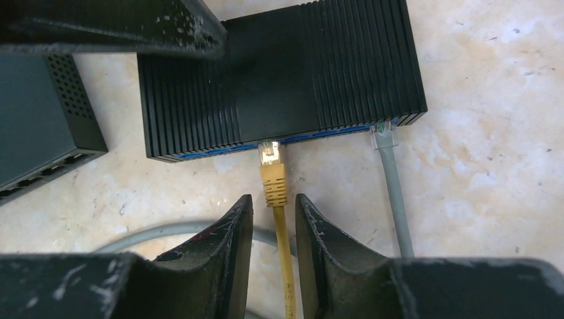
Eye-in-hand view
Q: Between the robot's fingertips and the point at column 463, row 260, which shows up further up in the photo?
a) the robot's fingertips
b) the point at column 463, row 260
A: a
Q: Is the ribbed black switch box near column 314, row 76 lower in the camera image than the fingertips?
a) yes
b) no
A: b
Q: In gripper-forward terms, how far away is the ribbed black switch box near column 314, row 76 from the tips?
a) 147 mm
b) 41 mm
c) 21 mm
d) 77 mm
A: b
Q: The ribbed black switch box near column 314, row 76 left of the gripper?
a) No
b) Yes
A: a
